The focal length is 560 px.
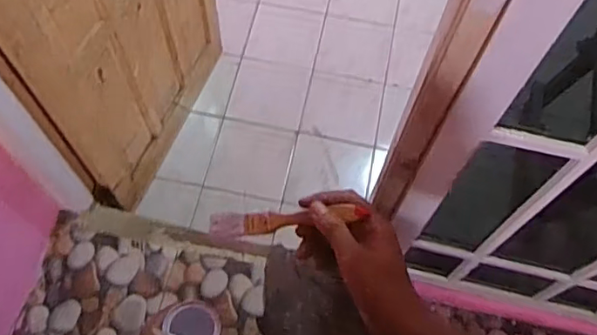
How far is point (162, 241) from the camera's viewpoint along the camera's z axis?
5.531ft

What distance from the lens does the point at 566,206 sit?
188.2 cm

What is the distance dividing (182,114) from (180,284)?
2.706 ft

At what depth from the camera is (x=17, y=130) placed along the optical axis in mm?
1309

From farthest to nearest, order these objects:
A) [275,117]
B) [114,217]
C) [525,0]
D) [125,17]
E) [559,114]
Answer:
[275,117]
[559,114]
[114,217]
[125,17]
[525,0]

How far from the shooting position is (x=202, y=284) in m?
1.623

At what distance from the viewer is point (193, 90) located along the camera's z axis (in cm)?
223.5

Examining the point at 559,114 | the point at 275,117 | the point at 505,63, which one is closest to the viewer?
the point at 505,63

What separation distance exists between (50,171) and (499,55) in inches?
49.97

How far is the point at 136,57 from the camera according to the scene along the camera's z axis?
165.5 centimetres

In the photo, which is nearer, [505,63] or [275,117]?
[505,63]

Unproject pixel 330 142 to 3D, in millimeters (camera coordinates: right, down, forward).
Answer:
(126, -99, 2196)

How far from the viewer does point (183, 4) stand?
5.962 ft

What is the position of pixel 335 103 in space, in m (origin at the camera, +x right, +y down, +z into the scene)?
(0.151, -0.262, 2.268)

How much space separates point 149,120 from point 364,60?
94.0 centimetres

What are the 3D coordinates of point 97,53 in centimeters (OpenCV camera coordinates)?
(-52.9, -30.0, 145.6)

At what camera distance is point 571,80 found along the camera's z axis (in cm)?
194.3

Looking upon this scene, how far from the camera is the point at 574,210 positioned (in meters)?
1.848

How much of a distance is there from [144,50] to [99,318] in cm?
79.5

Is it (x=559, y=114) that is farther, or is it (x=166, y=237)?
(x=559, y=114)

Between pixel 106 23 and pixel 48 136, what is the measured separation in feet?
1.073

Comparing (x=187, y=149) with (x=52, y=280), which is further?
(x=187, y=149)

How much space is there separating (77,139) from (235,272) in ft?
1.936
